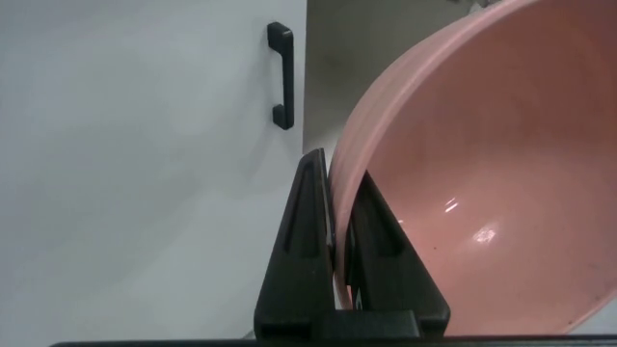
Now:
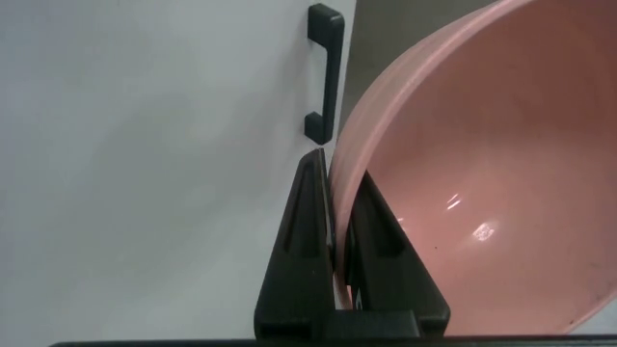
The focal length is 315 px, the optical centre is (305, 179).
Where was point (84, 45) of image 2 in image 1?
[109, 54]
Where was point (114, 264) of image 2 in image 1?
[123, 219]
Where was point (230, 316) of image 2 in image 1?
[219, 285]
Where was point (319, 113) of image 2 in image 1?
[282, 104]
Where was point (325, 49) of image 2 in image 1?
[280, 55]
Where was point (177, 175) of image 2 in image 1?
[171, 150]
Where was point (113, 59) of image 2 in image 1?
[126, 63]
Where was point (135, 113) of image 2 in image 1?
[140, 100]
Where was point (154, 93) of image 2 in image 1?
[154, 87]
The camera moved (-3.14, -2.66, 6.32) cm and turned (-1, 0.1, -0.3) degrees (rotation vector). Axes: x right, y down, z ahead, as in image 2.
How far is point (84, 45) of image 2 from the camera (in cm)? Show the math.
In image 1: (109, 54)
Lens distortion: small
With the camera's turn undone = (109, 54) rotated by (1, -0.1, 0.3) degrees = (108, 46)
Disparity in x = 108 - 84 = 24 px
Pixels from centre = 108 - 305 = -197 px
Depth = (focal length · move right - pixels from centre · move ahead) / disparity = (315 · (-3.14) - (-197) · 6.32) / 24 = (-989.1 - (-1245.04)) / 24 = 255.94 / 24 = 10.7 cm
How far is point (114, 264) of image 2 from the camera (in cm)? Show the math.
In image 1: (123, 219)
Lens distortion: small
With the camera's turn undone = (123, 219) rotated by (1, -0.1, 0.3) degrees = (122, 213)
Disparity in y = 213 - 264 = -51 px
Pixels from centre = 213 - 179 = 34 px
Depth = (focal length · move down - pixels from centre · move ahead) / disparity = (315 · (-2.66) - 34 · 6.32) / (-51) = (-837.9 - 214.88) / (-51) = -1052.78 / (-51) = 20.6 cm
